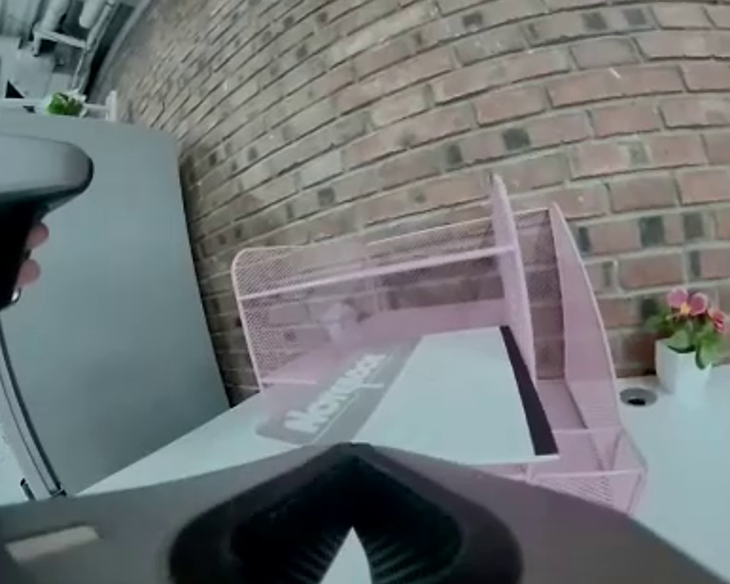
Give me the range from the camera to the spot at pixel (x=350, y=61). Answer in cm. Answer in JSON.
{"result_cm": 49.3}
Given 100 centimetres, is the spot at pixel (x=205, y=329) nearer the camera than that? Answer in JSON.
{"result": true}
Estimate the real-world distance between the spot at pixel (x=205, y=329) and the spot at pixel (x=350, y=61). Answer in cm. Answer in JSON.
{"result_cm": 75.7}
